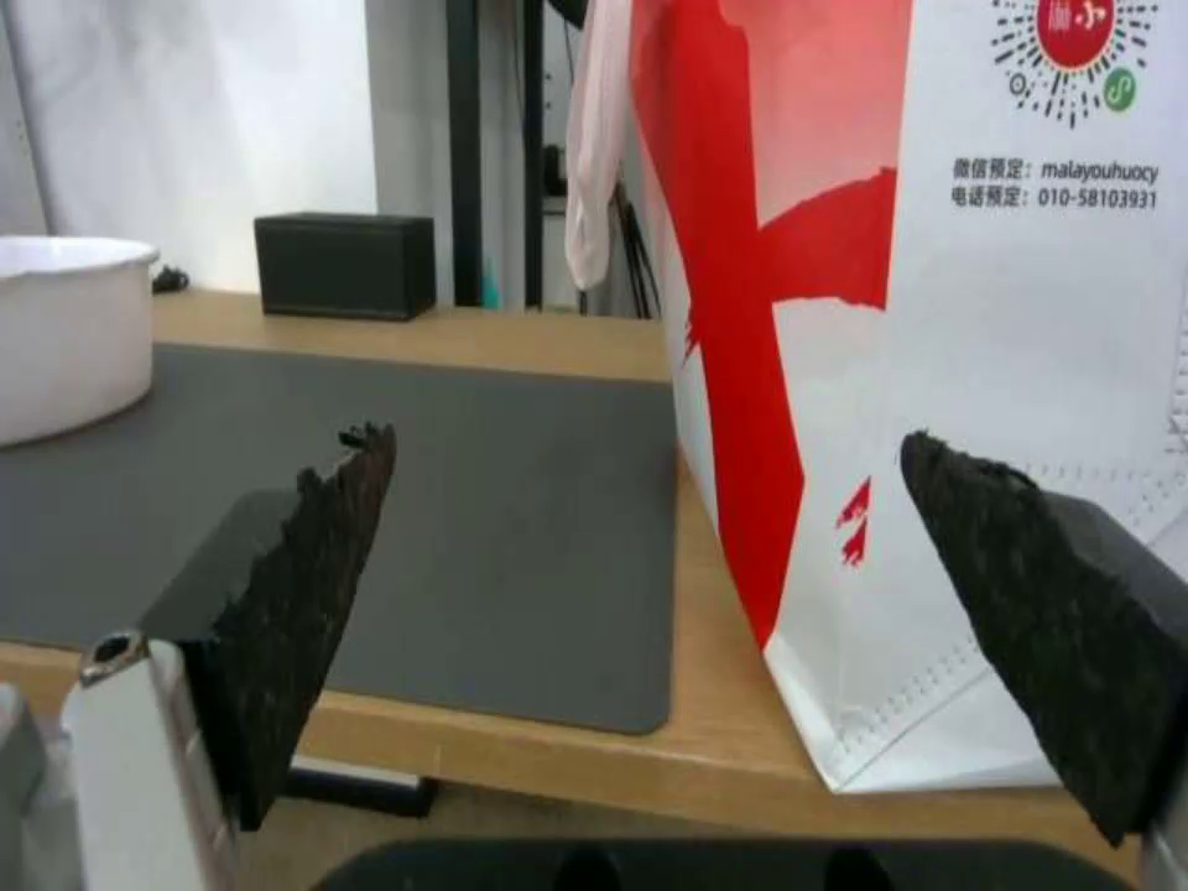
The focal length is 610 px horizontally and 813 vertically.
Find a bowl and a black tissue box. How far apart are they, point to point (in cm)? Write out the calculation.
Bowl: pixel (76, 295), depth: about 43.0 cm
Black tissue box: pixel (328, 264), depth: about 79.3 cm
Difference across the image: about 10.3 cm
Depth difference = 79.3 - 43.0 = 36.3 cm
Straight-line distance = sqrt(difference across the image^2 + depth difference^2) = sqrt(10.3^2 + 36.3^2) = 37.7 cm
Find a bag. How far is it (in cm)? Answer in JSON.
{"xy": [917, 206], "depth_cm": 18.8}
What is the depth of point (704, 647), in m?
0.310
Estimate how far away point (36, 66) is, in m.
0.918
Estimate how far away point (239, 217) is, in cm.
93.8
